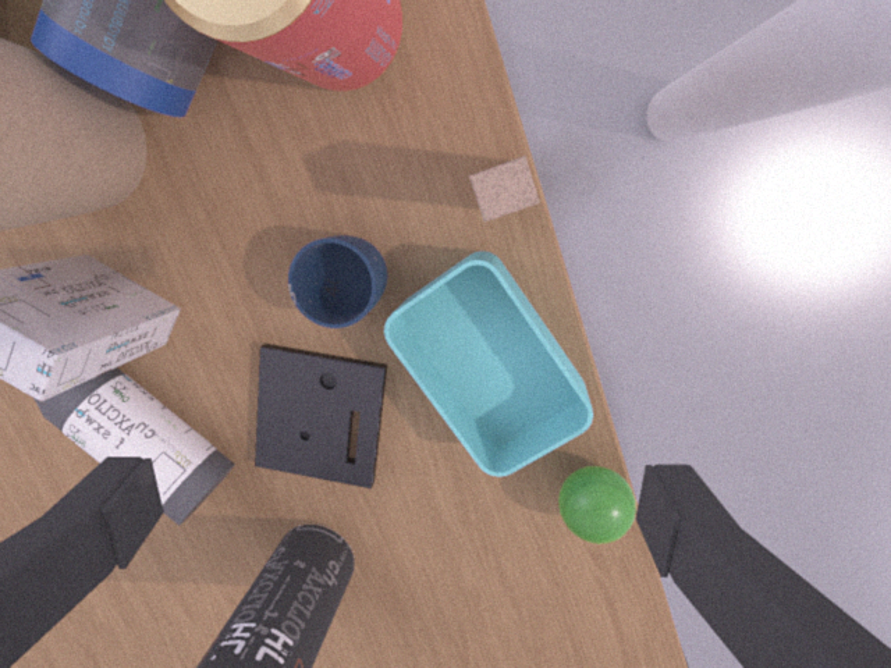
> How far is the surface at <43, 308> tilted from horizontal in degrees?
90°
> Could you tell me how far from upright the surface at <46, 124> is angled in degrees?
3°
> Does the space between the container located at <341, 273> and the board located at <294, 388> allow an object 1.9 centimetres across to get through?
Yes
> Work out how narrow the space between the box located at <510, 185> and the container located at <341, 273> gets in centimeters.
6.7 centimetres
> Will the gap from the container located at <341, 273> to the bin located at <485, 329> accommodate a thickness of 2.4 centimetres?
No
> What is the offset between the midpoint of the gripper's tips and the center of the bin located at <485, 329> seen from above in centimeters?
3.4 centimetres
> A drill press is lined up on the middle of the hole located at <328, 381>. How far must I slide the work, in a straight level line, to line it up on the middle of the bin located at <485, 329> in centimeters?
10.0 centimetres
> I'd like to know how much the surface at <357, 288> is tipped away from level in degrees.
0°
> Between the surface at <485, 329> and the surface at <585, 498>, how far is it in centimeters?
10.8 centimetres
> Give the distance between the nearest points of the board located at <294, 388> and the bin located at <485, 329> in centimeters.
2.2 centimetres
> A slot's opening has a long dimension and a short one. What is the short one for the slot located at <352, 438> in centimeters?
0.6 centimetres
